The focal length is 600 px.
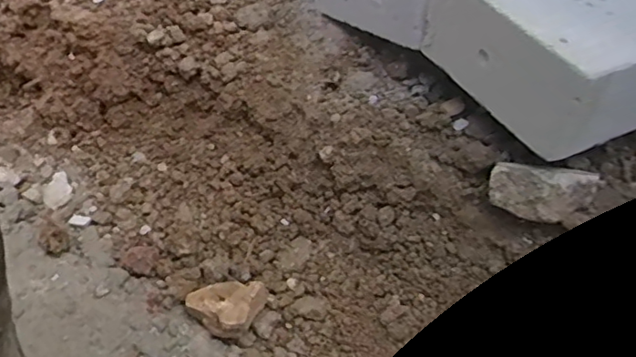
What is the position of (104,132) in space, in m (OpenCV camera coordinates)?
(-0.263, -0.057, 0.735)

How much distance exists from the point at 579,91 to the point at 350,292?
0.975 ft

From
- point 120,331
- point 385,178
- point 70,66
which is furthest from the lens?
point 70,66

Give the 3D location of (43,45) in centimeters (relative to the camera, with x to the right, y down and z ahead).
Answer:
(-33.3, -16.1, 72.3)

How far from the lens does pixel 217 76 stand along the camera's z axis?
72.6 cm

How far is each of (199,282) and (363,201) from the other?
0.649ft

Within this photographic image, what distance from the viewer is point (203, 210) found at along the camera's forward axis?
69.9 cm

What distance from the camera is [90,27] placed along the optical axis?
708 millimetres

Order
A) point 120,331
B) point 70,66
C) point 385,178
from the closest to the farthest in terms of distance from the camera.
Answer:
point 120,331
point 385,178
point 70,66

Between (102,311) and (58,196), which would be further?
(58,196)

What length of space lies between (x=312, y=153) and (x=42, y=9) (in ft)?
1.215

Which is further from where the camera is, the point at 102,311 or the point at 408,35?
the point at 408,35

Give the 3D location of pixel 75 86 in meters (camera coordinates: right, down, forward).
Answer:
(-0.296, -0.112, 0.727)

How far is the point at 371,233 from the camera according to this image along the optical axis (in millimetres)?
646

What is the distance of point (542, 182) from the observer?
0.557m

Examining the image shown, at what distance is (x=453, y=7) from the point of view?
59.2 cm

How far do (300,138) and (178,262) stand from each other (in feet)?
0.647

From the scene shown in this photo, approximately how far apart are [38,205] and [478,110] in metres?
0.507

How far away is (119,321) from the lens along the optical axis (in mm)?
596

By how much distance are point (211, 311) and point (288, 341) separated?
8.3 cm

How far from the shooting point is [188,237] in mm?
669

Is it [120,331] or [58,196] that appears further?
[58,196]

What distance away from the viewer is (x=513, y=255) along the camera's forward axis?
584mm
